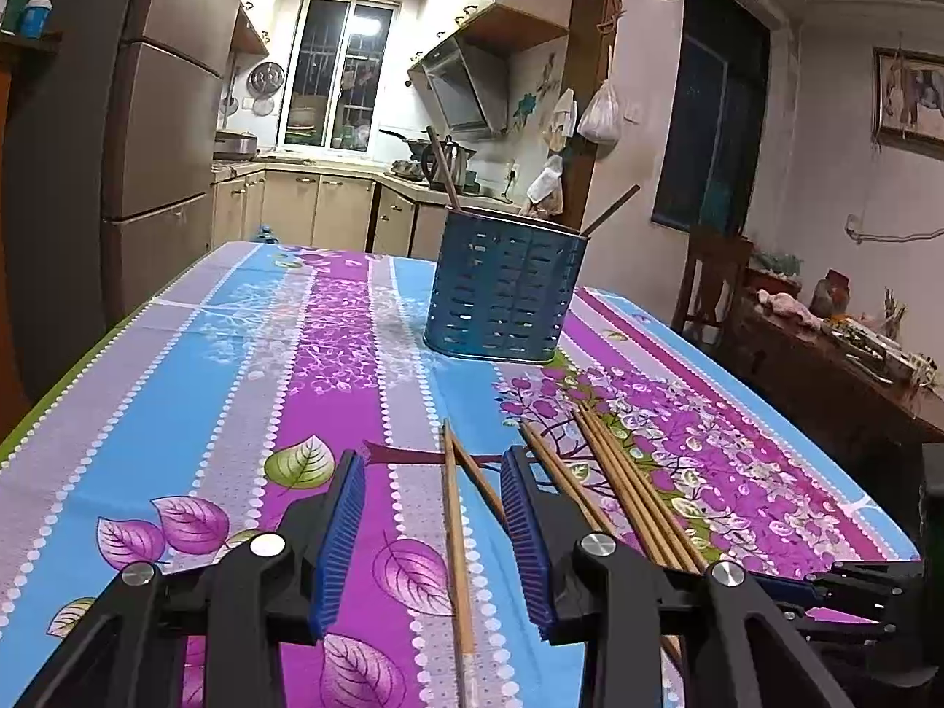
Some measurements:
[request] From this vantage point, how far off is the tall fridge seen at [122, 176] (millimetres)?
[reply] 651
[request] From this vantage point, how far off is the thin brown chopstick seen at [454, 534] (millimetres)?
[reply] 229
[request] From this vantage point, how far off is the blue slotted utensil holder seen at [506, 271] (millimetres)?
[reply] 423
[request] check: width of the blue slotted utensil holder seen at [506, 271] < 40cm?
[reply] yes
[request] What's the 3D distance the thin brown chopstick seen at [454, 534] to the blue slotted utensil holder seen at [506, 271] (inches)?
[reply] 10.5
